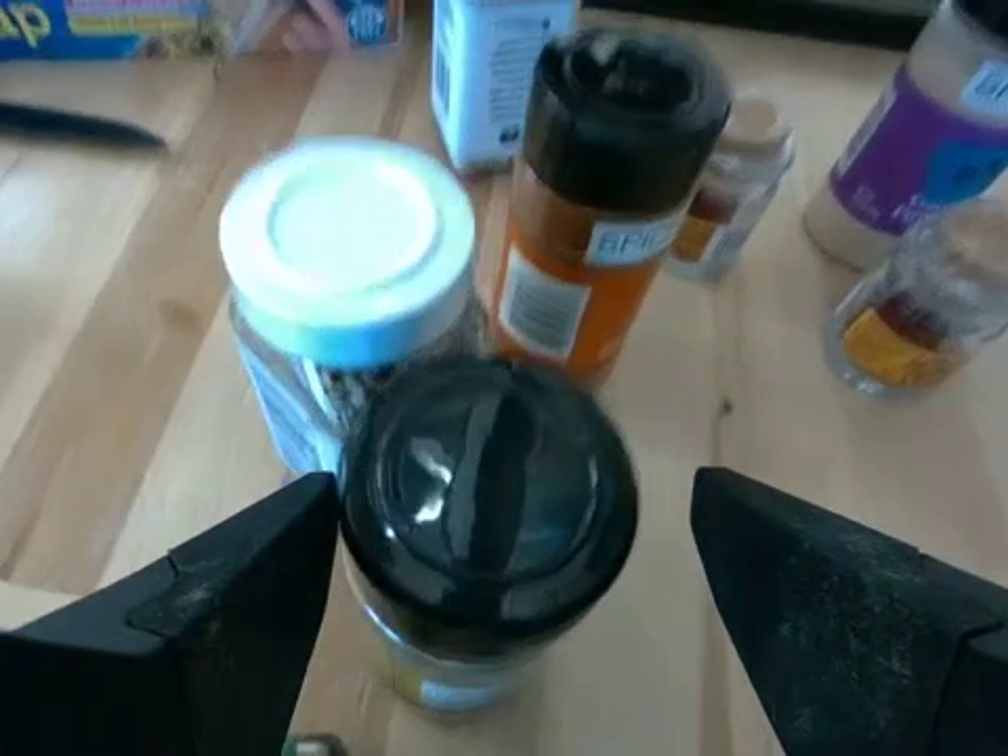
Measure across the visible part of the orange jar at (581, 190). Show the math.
Actual size ≈ 4.3 cm
Edges: (515, 166), (678, 227)
Size in pixels = sqrt((678 - 515)^2 + (227 - 166)^2) = 174 px
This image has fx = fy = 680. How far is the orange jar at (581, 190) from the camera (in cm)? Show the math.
Distance from the camera = focal length * actual size / size in pixels = 680 * 4.3 / 174 = 16.8 cm
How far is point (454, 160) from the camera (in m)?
0.275
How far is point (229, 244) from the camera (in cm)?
11.7
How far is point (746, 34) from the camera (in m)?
0.346
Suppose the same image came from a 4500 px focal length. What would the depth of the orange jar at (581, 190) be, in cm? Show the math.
Distance from the camera = focal length * actual size / size in pixels = 4500 * 4.3 / 174 = 111.2 cm
